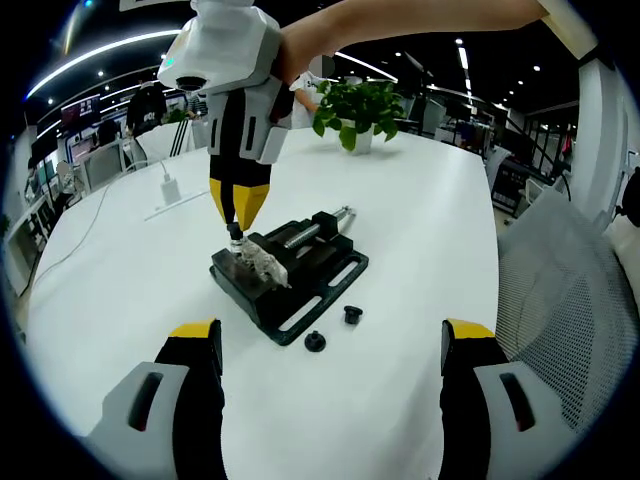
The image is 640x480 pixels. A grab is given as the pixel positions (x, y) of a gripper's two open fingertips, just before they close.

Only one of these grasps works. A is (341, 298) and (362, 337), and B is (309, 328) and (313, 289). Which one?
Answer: A

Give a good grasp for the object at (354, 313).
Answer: [[350, 333], [353, 303]]

